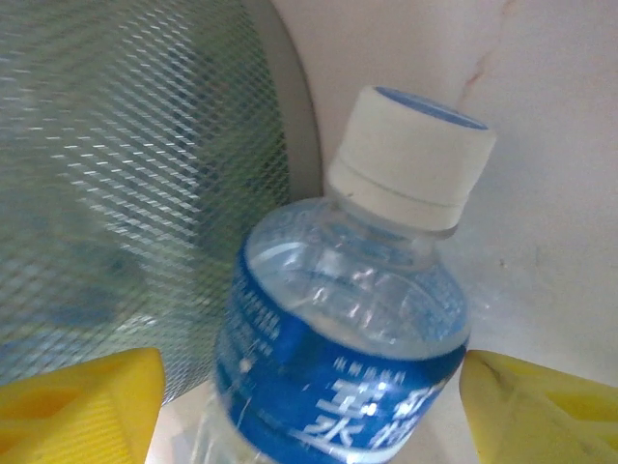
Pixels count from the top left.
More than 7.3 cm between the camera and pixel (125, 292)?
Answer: yes
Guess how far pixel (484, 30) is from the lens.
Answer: about 9.6 cm
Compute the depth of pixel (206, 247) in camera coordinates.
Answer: about 11.3 cm
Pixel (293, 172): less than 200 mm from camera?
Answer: yes
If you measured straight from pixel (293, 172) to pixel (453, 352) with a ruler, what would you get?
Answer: about 8.0 cm
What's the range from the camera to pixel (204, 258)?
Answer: about 11.4 cm
